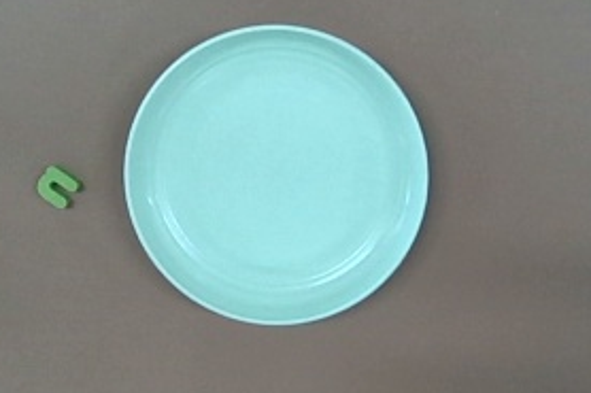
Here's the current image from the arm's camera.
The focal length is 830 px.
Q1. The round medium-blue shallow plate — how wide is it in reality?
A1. 20 cm.

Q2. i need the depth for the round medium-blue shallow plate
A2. 55 cm.

